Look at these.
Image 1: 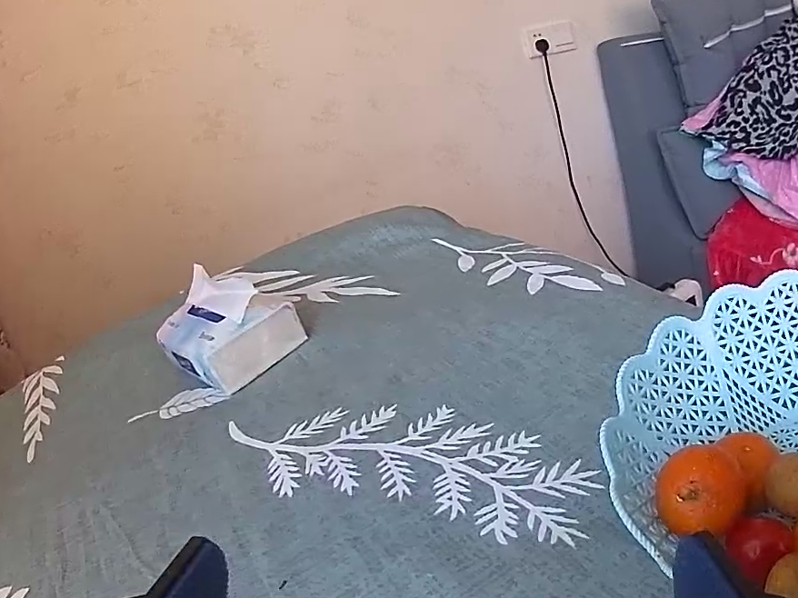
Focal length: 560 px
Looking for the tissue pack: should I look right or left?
Left.
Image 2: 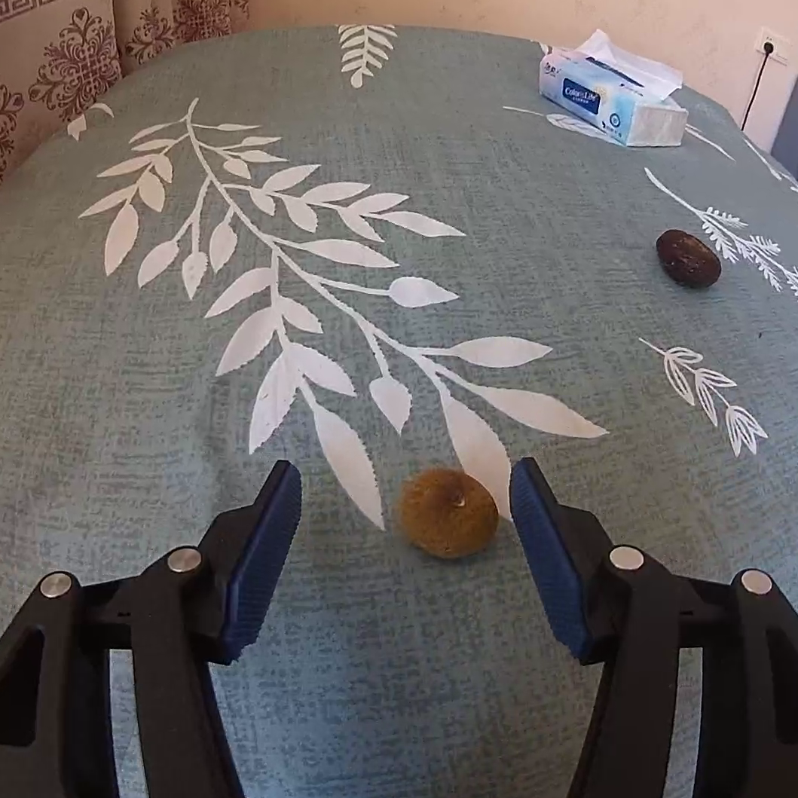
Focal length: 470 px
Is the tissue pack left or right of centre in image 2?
Right.
